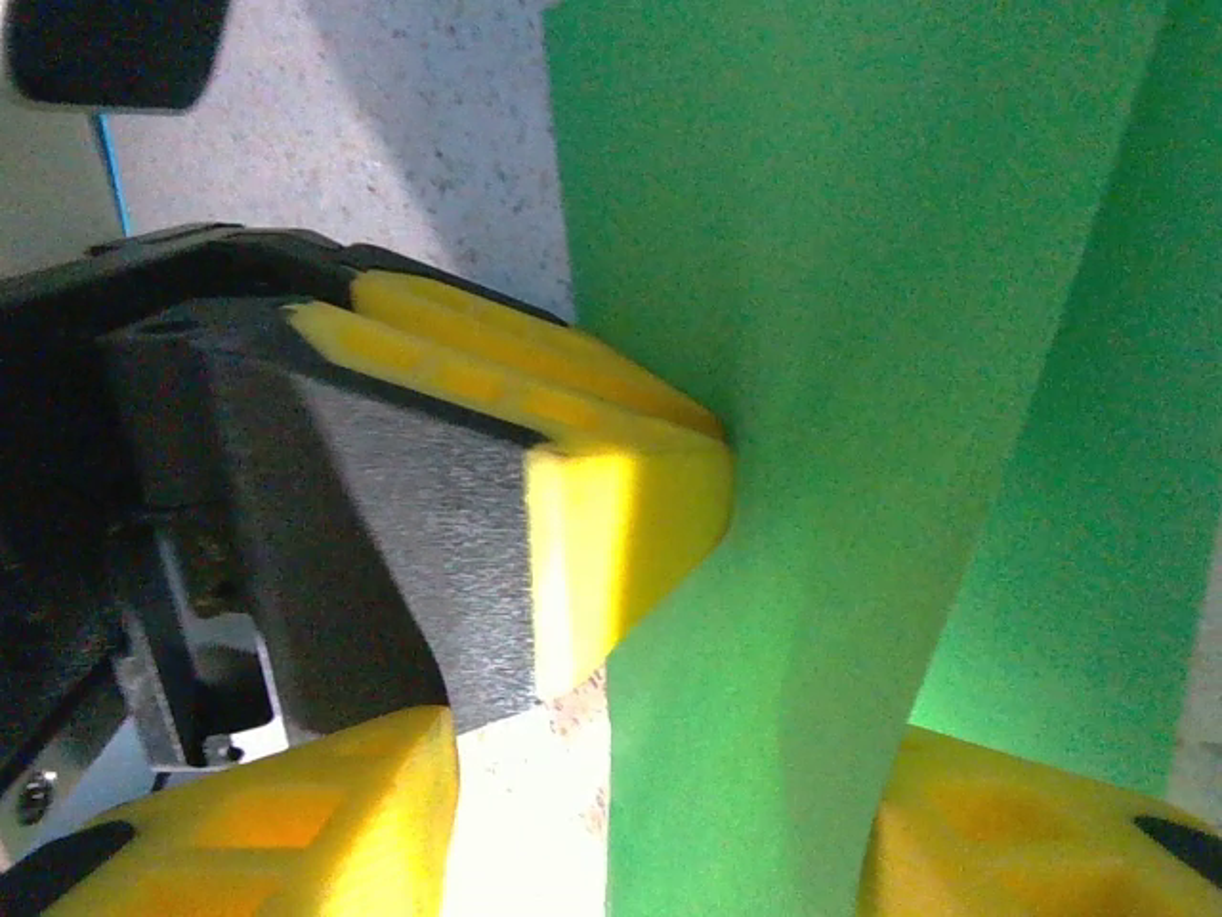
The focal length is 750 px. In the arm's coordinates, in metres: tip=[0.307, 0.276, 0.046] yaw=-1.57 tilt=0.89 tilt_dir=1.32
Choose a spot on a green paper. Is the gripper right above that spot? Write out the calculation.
Green paper: pixel (1083, 591)
Where the gripper would land: (800, 650)
Error right in the picture ≈ 0.036 m
Error up in the picture ≈ 0.023 m
Picture right, in the arm's axes = (cos(yaw), sin(yaw)) = (cos(-1.57), sin(-1.57)) = (0.001, -1.000)
Picture up, in the arm's axes = (-sin(yaw), cos(yaw)) = (1.000, 0.001)
Move = error right × picture right + error up × picture up = 0.036 × (0.001, -1.000) + 0.023 × (1.000, 0.001) = (0.023, -0.036) m
New position = tip + move = (0.307, 0.276) + (0.023, -0.036) = (0.330, 0.240) m
Distance to move = √(0.023² + (-0.036)²) = 0.043 m
Lined up (within 0.02 m)? 0.043 ≥ 0.02, so no
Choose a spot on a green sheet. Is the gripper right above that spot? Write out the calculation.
Green sheet: pixel (833, 201)
Where the gripper would land: (800, 650)
Error right in the picture ≈ 0.002 m
Error up in the picture ≈ 0.065 m
Picture right, in the arm's axes = (cos(yaw), sin(yaw)) = (cos(-1.57), sin(-1.57)) = (0.001, -1.000)
Picture up, in the arm's axes = (-sin(yaw), cos(yaw)) = (1.000, 0.001)
Move = error right × picture right + error up × picture up = 0.002 × (0.001, -1.000) + 0.065 × (1.000, 0.001) = (0.065, -0.002) m
New position = tip + move = (0.307, 0.276) + (0.065, -0.002) = (0.372, 0.274) m
Distance to move = √(0.065² + (-0.002)²) = 0.065 m
Lined up (within 0.02 m)? 0.065 ≥ 0.02, so no
